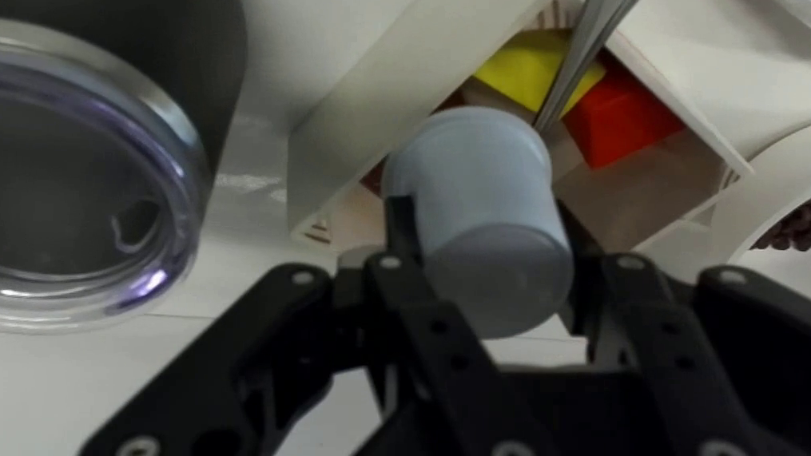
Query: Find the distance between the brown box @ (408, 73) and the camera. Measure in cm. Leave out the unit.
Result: 21.4
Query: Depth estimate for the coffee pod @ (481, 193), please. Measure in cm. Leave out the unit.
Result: 14.6
